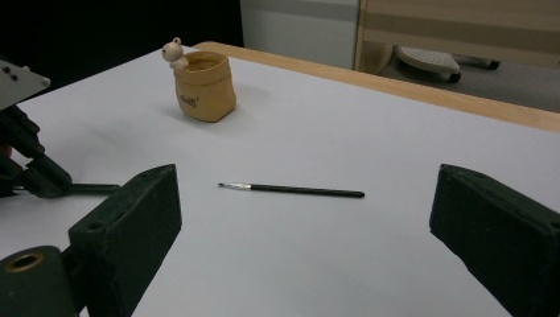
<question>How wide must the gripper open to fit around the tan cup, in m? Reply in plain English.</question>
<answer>The tan cup has a width of 0.077 m.</answer>
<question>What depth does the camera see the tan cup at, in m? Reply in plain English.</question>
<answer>The z-distance from the camera to the tan cup is 0.374 m.</answer>
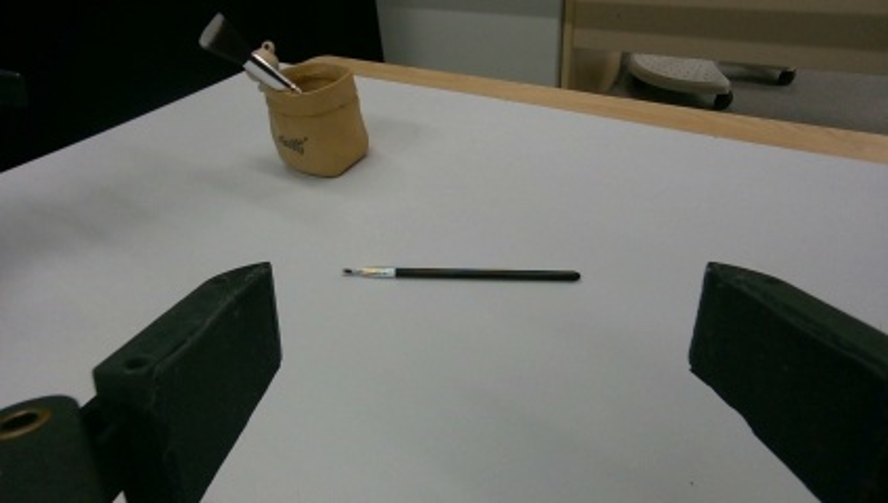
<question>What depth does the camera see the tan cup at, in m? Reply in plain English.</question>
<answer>The z-distance from the camera to the tan cup is 0.370 m.</answer>
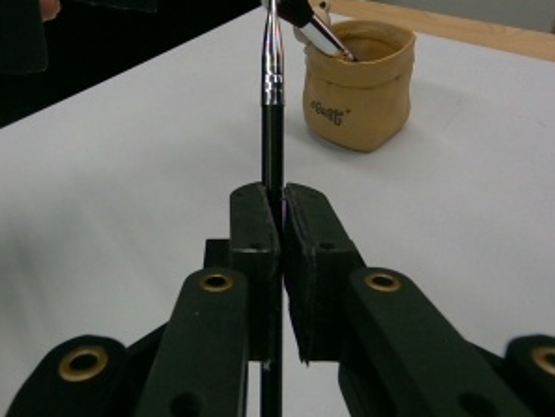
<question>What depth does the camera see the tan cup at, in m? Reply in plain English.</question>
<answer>The z-distance from the camera to the tan cup is 0.288 m.</answer>
